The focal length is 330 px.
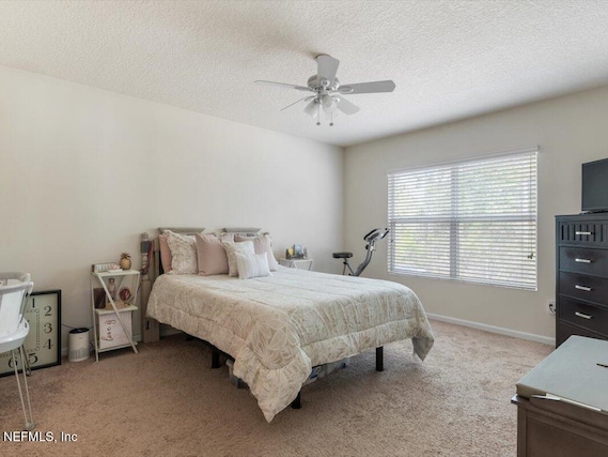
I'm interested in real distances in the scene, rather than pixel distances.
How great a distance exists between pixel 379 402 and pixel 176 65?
311 centimetres

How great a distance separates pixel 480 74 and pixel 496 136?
3.94 feet

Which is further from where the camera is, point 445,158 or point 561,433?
point 445,158

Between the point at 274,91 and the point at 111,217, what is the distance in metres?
2.11

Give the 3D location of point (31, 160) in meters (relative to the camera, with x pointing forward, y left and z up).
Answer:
(2.92, 2.45, 0.61)

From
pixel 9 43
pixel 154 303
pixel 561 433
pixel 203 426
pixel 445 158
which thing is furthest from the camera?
pixel 445 158

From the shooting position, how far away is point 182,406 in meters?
2.18

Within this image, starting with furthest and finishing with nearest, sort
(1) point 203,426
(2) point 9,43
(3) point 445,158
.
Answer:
(3) point 445,158 → (2) point 9,43 → (1) point 203,426

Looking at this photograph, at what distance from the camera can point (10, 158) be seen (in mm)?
2820

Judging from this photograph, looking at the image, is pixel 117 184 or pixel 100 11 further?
pixel 117 184

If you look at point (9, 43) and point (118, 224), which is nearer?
point (9, 43)

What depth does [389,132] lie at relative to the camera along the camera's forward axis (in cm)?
476

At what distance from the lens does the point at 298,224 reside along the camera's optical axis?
16.6 ft

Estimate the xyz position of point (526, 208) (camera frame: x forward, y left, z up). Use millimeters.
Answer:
(3689, -2490, 228)

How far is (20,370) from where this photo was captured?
268cm

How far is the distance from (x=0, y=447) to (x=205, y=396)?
109cm

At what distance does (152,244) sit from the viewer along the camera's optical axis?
3.53 m

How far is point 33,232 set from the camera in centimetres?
292

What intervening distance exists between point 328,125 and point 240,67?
183 centimetres

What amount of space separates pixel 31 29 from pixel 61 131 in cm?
97

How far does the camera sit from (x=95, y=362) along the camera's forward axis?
2916 millimetres

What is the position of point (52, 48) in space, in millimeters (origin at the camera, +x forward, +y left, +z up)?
(2556, 1974, 1411)

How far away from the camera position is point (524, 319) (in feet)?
12.1
